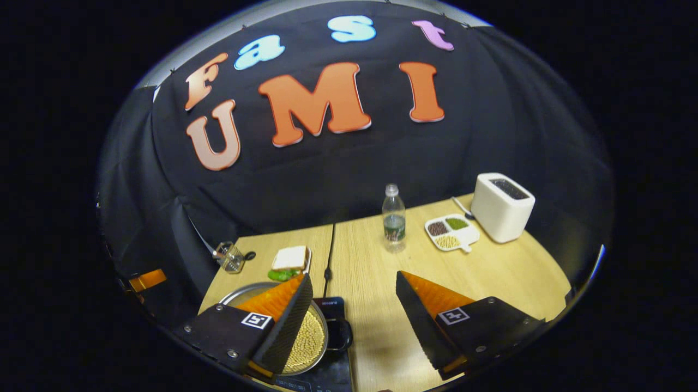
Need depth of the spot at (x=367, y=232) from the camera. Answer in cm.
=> Depth: 52.1 cm.
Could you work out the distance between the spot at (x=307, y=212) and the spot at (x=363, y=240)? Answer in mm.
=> Around 286 mm, point to point.
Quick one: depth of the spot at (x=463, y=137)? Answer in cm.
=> About 51.7 cm.
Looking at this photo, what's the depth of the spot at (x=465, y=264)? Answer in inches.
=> It's roughly 12.2 in from the lens.
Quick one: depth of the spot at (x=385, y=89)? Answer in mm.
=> Close to 455 mm.
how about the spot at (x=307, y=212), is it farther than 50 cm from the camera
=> yes
